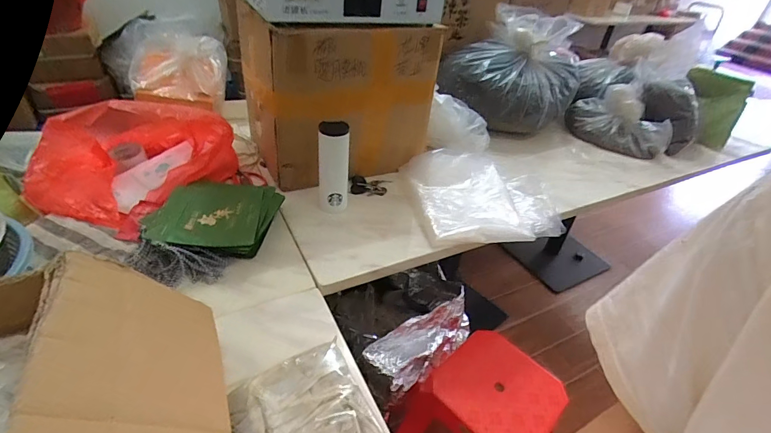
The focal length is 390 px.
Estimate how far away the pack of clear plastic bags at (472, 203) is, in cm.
102.9
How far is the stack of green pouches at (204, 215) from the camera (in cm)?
83.5
